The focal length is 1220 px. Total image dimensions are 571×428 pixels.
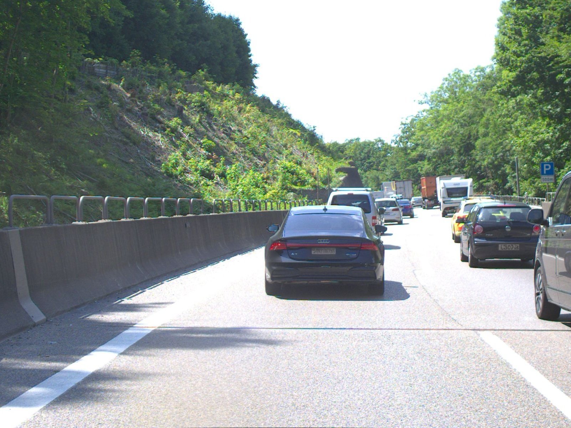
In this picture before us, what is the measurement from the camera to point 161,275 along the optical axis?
22.6 m

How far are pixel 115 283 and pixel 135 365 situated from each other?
25.6 feet

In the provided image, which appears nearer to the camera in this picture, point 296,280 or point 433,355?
point 433,355

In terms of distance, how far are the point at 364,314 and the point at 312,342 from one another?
3343 millimetres

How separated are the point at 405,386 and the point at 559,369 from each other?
69.9 inches

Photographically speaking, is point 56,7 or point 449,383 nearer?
point 449,383

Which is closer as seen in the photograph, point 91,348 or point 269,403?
point 269,403

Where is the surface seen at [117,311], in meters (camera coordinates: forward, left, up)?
(16.32, 2.25, -1.29)

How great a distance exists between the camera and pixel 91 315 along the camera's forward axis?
1565 centimetres

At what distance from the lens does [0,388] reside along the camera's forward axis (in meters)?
9.75

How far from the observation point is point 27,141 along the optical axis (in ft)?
208

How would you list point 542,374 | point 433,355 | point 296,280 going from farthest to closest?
point 296,280
point 433,355
point 542,374

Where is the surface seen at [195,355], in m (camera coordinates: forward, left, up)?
(11.92, 0.87, -1.37)

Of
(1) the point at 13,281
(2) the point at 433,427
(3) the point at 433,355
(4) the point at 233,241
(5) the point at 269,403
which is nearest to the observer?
(2) the point at 433,427

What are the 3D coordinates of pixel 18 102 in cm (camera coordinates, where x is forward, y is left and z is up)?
(6441, 1409, 585)

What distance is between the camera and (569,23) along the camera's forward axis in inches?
2500

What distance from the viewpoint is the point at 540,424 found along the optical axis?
330 inches

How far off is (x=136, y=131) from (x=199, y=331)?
63494 mm

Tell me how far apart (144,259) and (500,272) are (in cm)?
782

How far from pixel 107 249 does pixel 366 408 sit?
1053 cm

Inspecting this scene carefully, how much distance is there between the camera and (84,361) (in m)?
11.3

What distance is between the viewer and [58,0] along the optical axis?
196ft

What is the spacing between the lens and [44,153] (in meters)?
63.0
